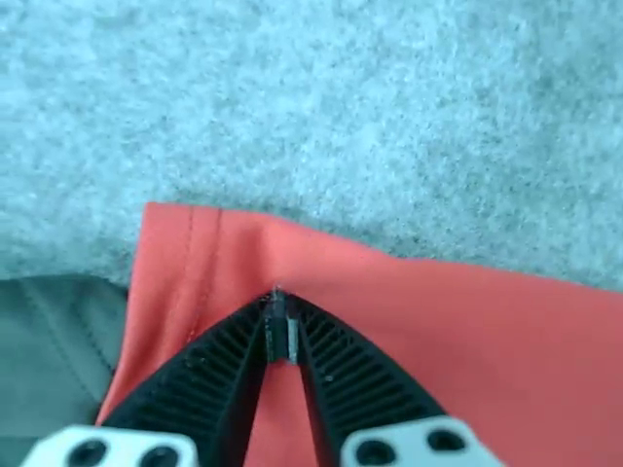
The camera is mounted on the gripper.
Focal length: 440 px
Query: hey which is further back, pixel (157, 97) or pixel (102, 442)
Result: Pixel (157, 97).
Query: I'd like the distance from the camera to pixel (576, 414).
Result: 12.8 cm.
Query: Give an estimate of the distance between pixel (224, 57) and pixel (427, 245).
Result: 7.4 cm.
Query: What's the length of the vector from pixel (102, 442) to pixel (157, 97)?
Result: 8.0 cm.
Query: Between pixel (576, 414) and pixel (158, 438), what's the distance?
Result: 11.8 cm.
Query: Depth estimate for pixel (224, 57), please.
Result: 11.4 cm.
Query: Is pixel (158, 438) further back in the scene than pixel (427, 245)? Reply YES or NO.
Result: NO.
